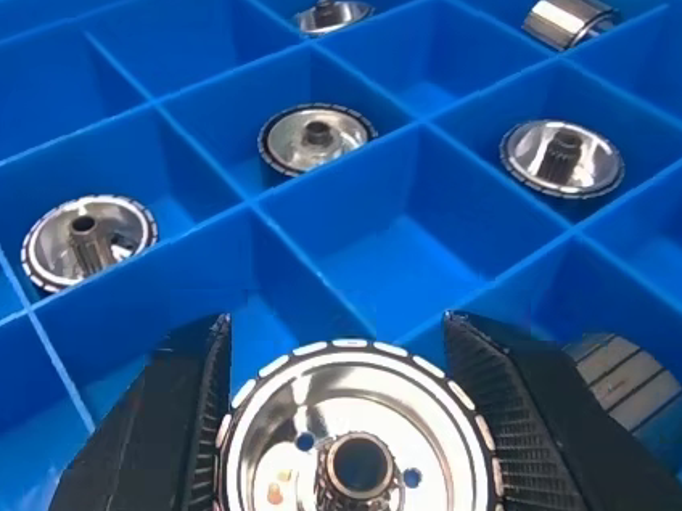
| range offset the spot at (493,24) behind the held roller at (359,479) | 129mm |
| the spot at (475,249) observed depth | 182mm |
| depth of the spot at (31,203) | 163mm |
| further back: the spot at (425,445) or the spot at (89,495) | the spot at (425,445) |
